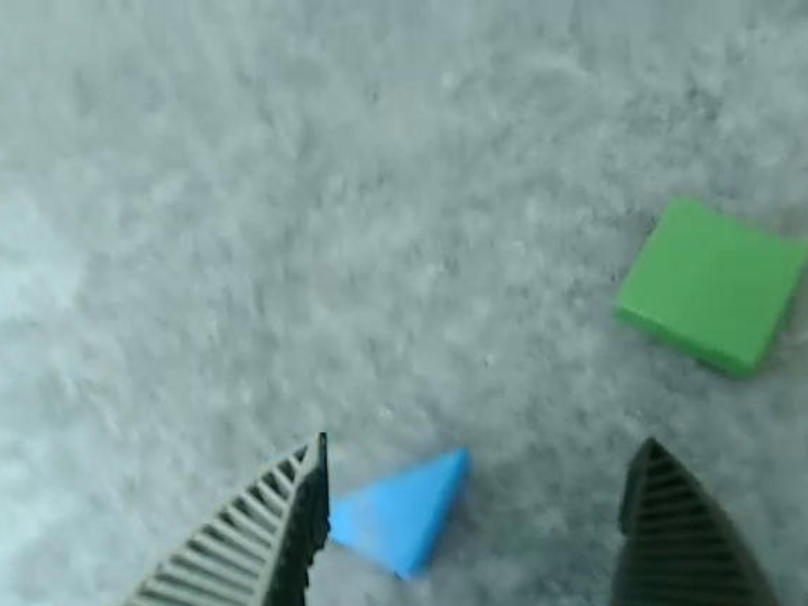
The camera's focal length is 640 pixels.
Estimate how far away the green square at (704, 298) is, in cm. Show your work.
Real size ≈ 3.0 cm
Edge pixels: (680, 347), (743, 222)
Size in pixels = √((743 - 680)² + (347 - 222)²) = 140 px
Distance from the camera = focal length × real size / size in pixels = 640 × 3.0 / 140 = 13.7 cm
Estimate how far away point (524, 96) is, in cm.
17.7
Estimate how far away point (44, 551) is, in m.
0.159
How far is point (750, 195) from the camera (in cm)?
15.6
